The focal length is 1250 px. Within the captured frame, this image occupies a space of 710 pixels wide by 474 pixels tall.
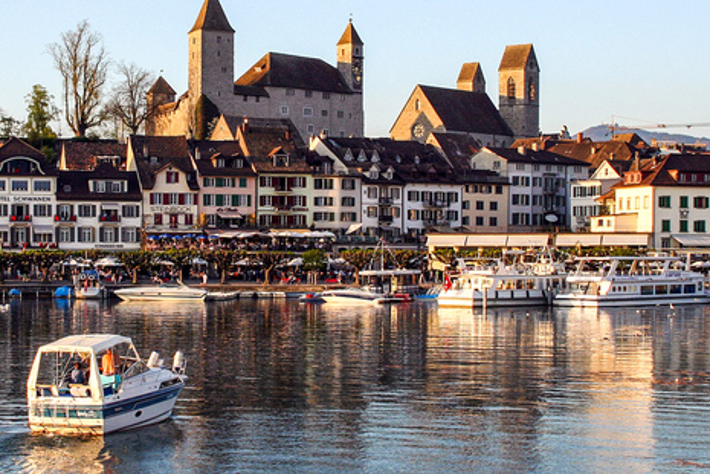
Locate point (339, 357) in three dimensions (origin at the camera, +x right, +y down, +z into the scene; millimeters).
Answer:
(-714, 5467, 57378)

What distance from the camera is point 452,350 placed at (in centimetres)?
6124

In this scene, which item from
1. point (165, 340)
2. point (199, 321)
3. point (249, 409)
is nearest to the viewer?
point (249, 409)

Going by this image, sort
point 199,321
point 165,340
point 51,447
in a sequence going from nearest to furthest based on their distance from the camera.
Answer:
1. point 51,447
2. point 165,340
3. point 199,321

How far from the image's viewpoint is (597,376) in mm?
51574

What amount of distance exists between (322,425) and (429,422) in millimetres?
3398

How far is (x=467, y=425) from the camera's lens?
127ft

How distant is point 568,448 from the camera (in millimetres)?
35697

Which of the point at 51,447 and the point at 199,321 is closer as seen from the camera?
the point at 51,447

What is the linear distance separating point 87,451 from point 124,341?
5.19 m

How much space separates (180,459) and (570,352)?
31920 millimetres

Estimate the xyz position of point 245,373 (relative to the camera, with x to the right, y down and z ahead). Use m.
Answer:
(-4.44, 5.50, 50.40)

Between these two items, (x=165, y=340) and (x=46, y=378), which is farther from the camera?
(x=165, y=340)

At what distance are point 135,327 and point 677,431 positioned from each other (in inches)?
1506

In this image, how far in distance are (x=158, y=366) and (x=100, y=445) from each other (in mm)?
5076

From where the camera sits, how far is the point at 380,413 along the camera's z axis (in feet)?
134

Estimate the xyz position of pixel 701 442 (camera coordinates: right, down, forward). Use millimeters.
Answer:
(9909, 5871, 36828)

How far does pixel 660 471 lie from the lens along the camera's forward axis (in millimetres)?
32905

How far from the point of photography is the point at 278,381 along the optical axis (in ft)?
158

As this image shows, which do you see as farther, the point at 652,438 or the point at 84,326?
the point at 84,326

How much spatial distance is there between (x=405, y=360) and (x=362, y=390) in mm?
10404

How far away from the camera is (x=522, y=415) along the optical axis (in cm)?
4101

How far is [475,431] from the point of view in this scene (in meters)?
37.8
